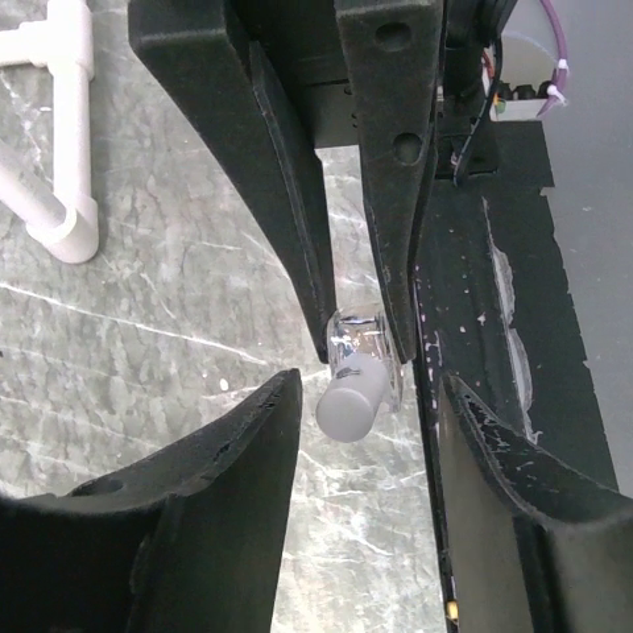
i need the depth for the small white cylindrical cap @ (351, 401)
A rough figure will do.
roughly 15 cm
